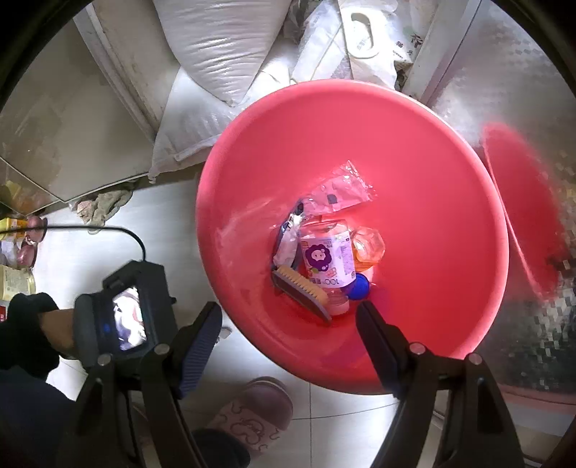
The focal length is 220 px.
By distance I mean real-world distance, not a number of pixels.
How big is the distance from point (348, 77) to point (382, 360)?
12.01 inches

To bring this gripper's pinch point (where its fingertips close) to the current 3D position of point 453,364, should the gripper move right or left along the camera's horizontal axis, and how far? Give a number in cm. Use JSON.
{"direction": "right", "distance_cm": 6.1}

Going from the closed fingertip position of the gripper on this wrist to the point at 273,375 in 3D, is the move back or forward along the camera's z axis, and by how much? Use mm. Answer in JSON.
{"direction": "forward", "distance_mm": 194}

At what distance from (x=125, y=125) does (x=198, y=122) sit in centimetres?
12.3

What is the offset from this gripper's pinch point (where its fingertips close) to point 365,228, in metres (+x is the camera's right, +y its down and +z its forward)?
(0.077, -0.055, 0.087)

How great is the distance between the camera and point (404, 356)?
0.208ft

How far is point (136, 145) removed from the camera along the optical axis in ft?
0.843

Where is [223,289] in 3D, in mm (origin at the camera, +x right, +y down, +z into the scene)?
(-36, 24, 113)

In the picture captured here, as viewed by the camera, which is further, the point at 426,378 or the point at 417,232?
the point at 417,232

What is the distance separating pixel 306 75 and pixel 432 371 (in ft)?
1.079

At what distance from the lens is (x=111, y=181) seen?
309mm

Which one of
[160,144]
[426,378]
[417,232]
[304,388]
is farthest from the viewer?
[304,388]

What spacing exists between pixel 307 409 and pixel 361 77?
1.675 ft

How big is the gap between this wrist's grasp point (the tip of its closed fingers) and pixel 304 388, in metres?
0.278

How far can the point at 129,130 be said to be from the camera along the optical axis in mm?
224

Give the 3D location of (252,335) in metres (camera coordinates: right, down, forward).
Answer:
(-0.020, 0.048, 0.108)

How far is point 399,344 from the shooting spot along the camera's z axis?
7.0 centimetres

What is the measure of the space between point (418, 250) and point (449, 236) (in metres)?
0.036

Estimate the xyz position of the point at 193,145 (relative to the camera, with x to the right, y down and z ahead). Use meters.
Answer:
(-0.131, -0.138, 0.255)

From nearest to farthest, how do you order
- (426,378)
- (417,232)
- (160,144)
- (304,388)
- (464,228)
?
(426,378) → (464,228) → (417,232) → (160,144) → (304,388)

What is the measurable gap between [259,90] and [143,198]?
0.983ft

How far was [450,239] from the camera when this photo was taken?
0.151 metres

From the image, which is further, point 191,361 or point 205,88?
point 205,88

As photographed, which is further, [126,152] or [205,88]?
[126,152]

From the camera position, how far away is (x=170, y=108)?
0.697 ft

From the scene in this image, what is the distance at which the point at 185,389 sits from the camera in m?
0.060

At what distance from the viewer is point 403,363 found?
0.061 m
